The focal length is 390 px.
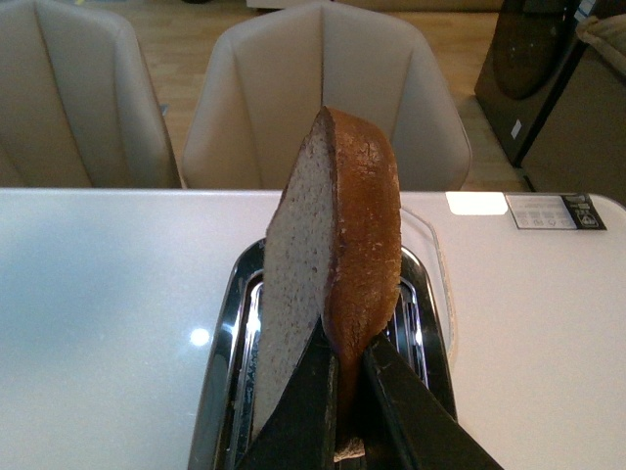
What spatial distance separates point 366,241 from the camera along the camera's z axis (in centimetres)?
8.6

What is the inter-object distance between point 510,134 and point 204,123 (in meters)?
1.67

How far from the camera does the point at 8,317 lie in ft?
1.55

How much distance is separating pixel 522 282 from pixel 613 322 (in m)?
0.11

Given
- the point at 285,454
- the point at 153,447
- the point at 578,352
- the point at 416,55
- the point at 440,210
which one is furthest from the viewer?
the point at 416,55

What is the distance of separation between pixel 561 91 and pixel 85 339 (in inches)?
68.17

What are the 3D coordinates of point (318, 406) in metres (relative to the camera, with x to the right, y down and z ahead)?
(0.001, 0.029, 0.067)

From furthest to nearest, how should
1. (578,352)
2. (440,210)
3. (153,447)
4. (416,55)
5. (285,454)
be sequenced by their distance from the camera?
1. (416,55)
2. (440,210)
3. (578,352)
4. (153,447)
5. (285,454)

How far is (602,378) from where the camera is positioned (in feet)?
1.44

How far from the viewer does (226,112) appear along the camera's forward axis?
63.6cm

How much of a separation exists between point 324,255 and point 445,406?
18.7cm

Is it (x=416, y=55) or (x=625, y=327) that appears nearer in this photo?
(x=625, y=327)

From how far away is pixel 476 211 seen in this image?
23.18 inches

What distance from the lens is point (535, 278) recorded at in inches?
20.41

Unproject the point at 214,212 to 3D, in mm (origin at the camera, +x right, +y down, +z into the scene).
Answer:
(-148, -40, 585)

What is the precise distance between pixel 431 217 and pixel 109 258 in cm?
46.3

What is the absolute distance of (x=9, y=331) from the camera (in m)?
0.46

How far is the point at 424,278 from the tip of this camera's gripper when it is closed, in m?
0.20

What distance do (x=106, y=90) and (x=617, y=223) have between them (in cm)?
87.0

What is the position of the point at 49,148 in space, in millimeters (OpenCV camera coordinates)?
(-533, -184, 780)

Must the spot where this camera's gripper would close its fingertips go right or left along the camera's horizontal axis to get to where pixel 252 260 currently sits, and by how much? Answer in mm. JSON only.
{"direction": "left", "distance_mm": 53}

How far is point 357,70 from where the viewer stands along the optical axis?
679mm

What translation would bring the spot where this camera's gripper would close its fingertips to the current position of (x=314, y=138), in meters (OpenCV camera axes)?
(-0.007, -0.053, 0.017)

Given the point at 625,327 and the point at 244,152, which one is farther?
the point at 244,152

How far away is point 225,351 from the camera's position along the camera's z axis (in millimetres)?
251

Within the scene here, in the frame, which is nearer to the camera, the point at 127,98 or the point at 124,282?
the point at 124,282

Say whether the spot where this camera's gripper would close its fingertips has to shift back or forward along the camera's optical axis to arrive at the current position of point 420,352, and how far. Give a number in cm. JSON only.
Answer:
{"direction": "forward", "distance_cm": 15.4}
